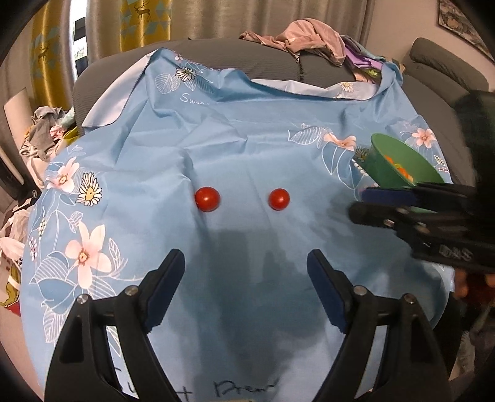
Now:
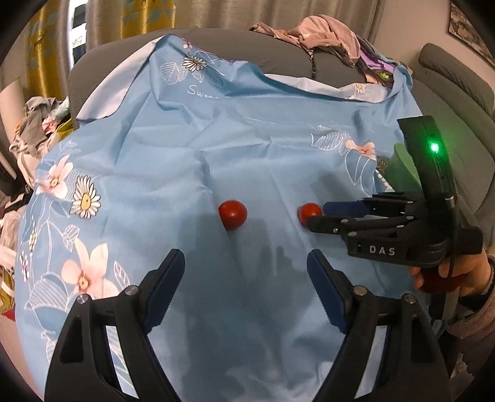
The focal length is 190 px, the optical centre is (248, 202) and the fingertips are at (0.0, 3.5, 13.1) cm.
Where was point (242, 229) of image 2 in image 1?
[215, 211]
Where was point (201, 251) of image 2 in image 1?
[180, 230]
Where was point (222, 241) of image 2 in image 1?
[197, 221]
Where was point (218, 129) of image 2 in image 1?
[203, 130]
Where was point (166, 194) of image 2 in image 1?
[154, 184]
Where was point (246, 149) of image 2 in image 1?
[224, 146]
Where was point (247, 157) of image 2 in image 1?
[227, 153]
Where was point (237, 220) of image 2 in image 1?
[211, 204]
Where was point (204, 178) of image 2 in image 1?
[185, 170]
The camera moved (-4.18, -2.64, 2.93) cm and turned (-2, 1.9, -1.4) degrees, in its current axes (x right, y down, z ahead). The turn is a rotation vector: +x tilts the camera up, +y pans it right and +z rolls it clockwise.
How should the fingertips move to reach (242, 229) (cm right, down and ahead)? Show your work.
In image 1: (215, 211)
Lens distortion: small
With the camera's turn undone = (215, 211) rotated by (2, -1.9, 1.4) degrees = (208, 204)
Parallax in x = 208 − 242 = -34 px
Pixels from centre = 208 − 248 = -40 px
Depth = (focal length × move right − pixels from centre × move ahead) ÷ parallax = (190 × (-4.18) − (-40) × 2.93) ÷ (-34) = (-794.2 − (-117.2)) ÷ (-34) = -677 ÷ (-34) = 19.9 cm
Right of the camera = (x − centre x) × depth ÷ focal length = (242 − 248) × 19.9 ÷ 190 = -0.6 cm
Down from the camera = (y − centre y) × depth ÷ focal length = (229 − 202) × 19.9 ÷ 190 = 2.8 cm
From the fingertips = (right, down, depth) − fingertips = (-0.6, 2.8, 19.9) − (0.0, 3.5, 13.1) = (-0.6, -0.7, 6.8) cm
Between the fingers? no
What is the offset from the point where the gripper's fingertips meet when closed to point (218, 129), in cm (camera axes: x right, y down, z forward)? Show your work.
In image 1: (203, 130)
Lens distortion: too large to triangulate
Depth by eye ≈ 27.9 cm
Right of the camera ≈ -4.6 cm
Down from the camera ≈ -11.5 cm
From the fingertips = (right, down, depth) − fingertips = (-4.6, -11.5, 27.9) − (0.0, 3.5, 13.1) = (-4.6, -15.0, 14.8) cm
Between the fingers? no
